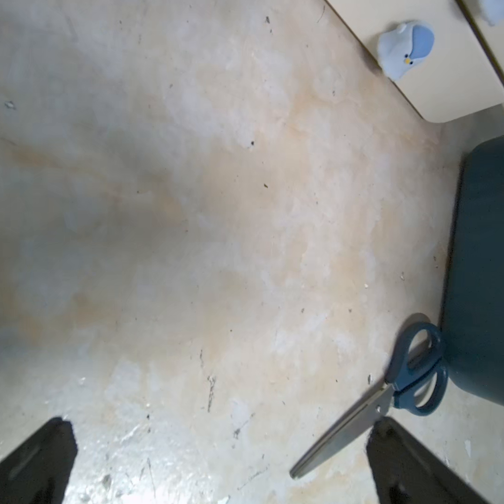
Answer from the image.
(1) The dark teal plastic storage box at [495, 264] sits on which side of the fingers, left or right?
Solution: Right, that's it.
(2) Given the gripper's current pointing direction, how far ahead of the fingertips is the dark teal plastic storage box at [495, 264]?
Solution: Estimated 152 millimetres.
